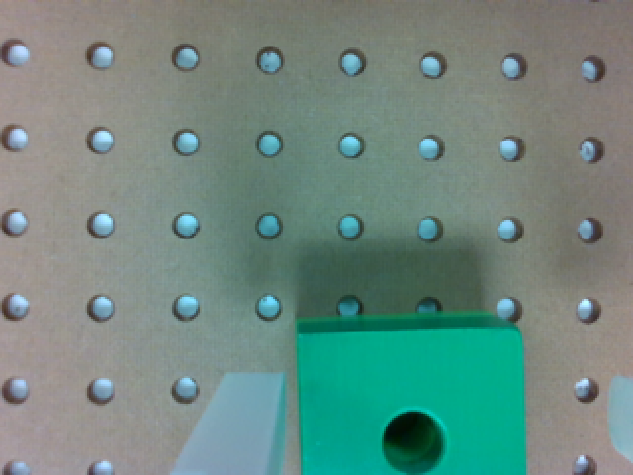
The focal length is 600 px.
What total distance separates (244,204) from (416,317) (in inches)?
6.08

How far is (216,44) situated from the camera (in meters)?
0.18

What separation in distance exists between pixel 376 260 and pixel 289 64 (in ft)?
0.21

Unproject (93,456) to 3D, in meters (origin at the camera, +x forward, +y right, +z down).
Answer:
(0.185, -0.068, 0.067)

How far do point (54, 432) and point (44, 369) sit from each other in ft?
0.06

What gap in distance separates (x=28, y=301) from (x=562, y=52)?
0.18 m

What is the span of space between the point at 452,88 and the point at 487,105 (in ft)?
0.04

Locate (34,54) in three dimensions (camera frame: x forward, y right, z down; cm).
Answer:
(18.1, -8.4, -5.4)

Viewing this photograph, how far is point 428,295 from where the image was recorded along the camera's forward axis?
7.43 inches

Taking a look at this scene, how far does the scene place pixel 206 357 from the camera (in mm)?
186

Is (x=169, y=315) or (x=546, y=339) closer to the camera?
(x=546, y=339)

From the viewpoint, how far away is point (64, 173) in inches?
7.18

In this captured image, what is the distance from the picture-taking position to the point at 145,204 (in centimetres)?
18.4

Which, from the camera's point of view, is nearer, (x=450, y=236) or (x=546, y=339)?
(x=546, y=339)

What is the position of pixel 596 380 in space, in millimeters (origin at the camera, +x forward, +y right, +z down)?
(28, 13, 7)

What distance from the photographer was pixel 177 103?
0.18 metres

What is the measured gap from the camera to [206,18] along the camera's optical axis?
18.4cm

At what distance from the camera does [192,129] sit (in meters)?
0.18

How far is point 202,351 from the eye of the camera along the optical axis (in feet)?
0.61

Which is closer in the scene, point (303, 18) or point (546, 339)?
point (546, 339)

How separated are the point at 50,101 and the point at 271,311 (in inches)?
3.59
